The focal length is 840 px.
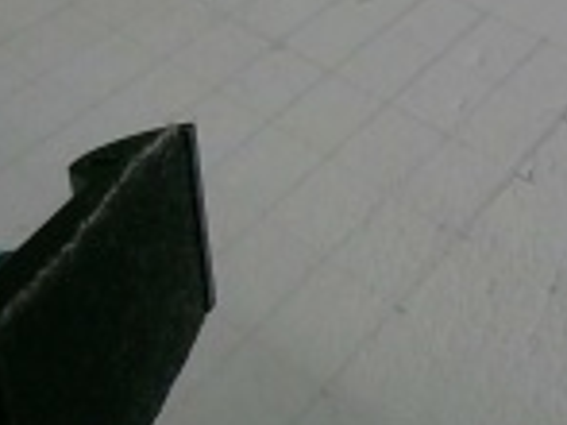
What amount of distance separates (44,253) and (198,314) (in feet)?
0.101

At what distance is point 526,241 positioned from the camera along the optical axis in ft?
0.607

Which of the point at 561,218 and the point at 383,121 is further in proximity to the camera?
the point at 383,121

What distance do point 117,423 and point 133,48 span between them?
170mm

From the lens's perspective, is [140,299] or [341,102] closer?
[140,299]

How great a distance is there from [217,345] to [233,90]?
0.075 metres

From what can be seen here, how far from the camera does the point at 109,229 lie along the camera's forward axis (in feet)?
0.273

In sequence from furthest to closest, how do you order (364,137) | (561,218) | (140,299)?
1. (364,137)
2. (561,218)
3. (140,299)

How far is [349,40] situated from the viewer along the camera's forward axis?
0.234 metres

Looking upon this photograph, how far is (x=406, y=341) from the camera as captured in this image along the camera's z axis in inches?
6.82

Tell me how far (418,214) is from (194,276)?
0.325 feet

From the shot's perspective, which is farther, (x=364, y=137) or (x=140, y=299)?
(x=364, y=137)

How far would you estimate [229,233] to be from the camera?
0.643ft

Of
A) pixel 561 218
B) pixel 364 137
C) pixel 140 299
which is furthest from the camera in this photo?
pixel 364 137

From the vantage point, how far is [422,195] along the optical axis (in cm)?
19.7

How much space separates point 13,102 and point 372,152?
9.3 centimetres

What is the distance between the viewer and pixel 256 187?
8.00 inches

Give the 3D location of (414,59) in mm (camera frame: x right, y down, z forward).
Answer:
(36, -42, 227)

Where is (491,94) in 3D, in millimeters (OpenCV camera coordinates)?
(55, -31, 216)

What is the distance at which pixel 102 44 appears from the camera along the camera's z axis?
0.242 metres

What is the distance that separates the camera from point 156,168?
0.094 m

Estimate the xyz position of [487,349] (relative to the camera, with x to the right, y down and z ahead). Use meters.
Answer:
(0.042, 0.028, 0.170)
